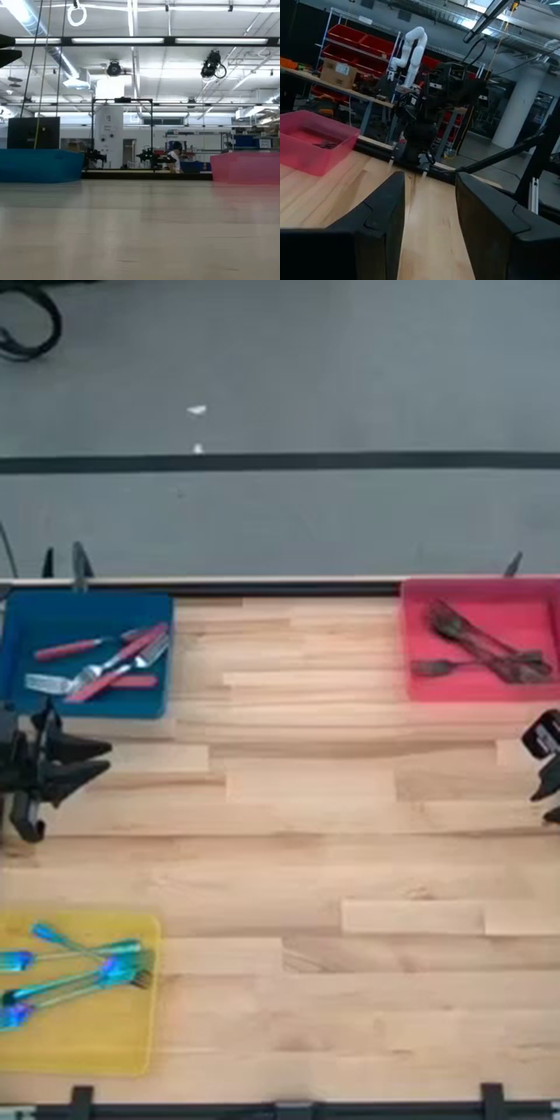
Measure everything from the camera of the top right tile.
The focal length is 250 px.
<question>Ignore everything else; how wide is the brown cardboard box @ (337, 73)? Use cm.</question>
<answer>24.6 cm</answer>
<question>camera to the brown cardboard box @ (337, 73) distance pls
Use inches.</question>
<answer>105.4 in</answer>
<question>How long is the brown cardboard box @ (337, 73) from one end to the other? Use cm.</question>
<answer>35.4 cm</answer>
